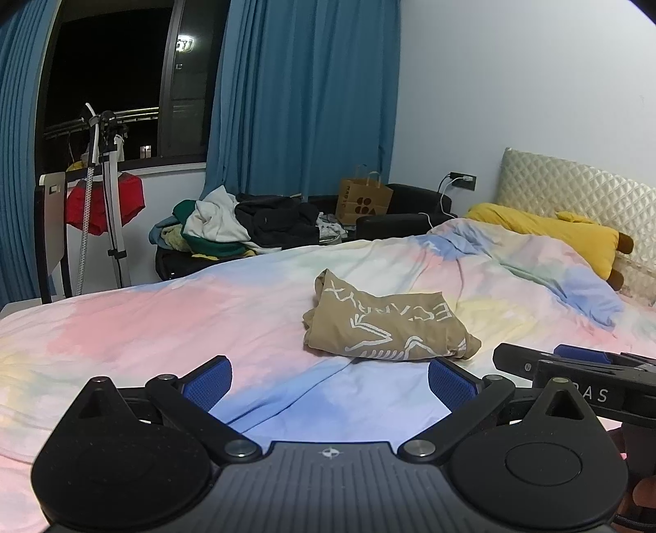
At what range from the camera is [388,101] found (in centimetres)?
194.2

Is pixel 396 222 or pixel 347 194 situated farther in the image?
pixel 347 194

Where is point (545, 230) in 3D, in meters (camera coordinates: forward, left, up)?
(1.096, -0.960, 0.236)

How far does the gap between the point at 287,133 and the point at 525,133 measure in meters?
1.40

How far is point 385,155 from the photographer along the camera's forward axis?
2.11 m

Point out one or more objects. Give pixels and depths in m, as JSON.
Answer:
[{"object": "tan shirt", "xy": [386, 328], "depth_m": 0.489}, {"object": "bed", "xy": [123, 328], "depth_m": 0.483}]

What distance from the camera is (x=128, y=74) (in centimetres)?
132.9

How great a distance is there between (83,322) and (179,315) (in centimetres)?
21.7

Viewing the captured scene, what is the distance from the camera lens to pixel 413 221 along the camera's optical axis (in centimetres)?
152.7

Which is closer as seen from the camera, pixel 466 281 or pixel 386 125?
pixel 466 281

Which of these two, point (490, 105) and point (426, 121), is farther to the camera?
point (426, 121)

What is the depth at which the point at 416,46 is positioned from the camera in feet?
5.49

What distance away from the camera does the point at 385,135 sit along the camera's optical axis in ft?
6.72

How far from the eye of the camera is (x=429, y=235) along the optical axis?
1.20 m

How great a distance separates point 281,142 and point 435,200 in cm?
101.8

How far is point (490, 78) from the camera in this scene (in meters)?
1.32

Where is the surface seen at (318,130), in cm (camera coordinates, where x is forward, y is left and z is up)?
(180.9, 6.1, 98.7)

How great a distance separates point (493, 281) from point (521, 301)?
0.13 meters
